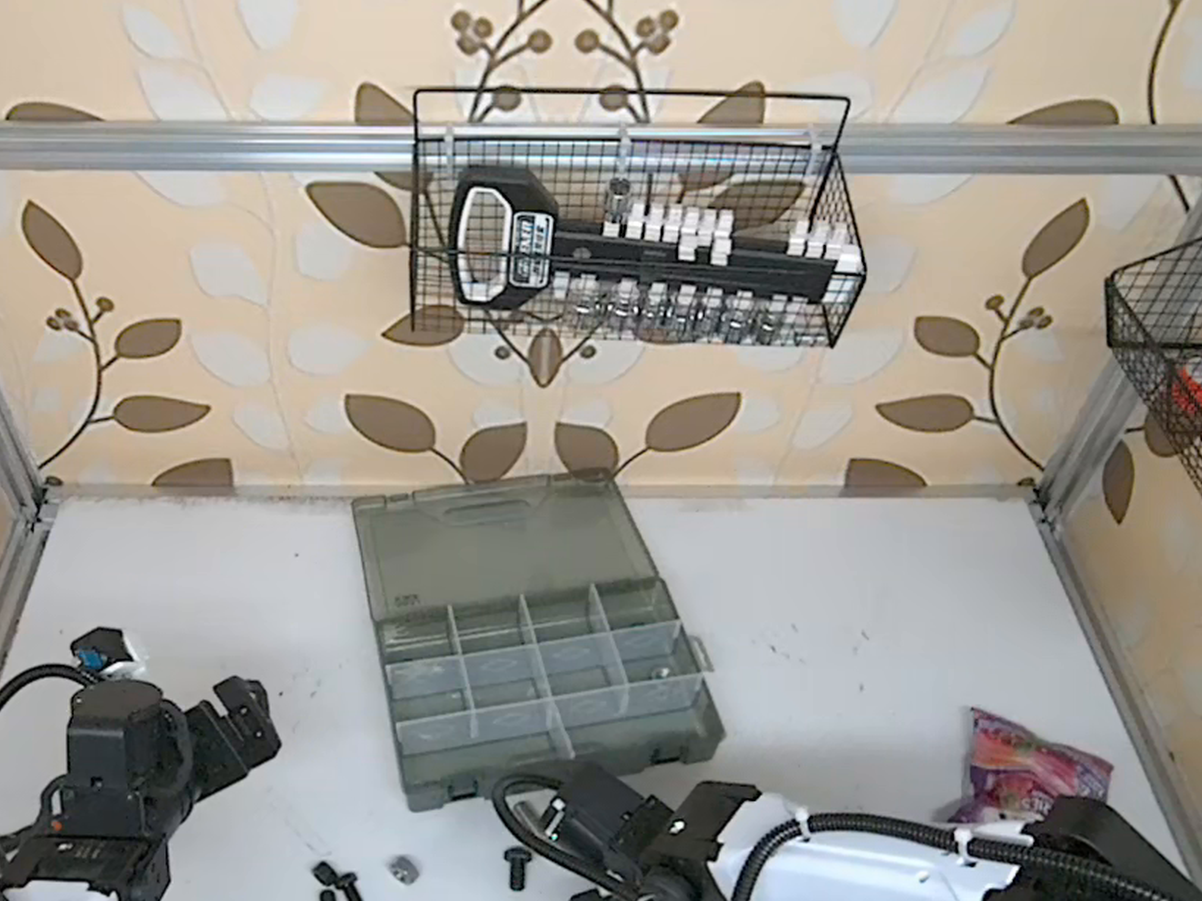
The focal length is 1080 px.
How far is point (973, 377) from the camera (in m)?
1.142
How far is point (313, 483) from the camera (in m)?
1.261
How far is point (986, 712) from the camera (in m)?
1.023
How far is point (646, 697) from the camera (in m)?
1.024
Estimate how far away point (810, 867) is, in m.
0.591
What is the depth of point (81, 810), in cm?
66.6
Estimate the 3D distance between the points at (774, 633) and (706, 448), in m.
0.237
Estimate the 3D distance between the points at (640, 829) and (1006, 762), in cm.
43.7
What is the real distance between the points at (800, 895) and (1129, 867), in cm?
16.0
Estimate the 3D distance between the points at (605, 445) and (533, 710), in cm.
35.6
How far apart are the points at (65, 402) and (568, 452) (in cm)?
55.7
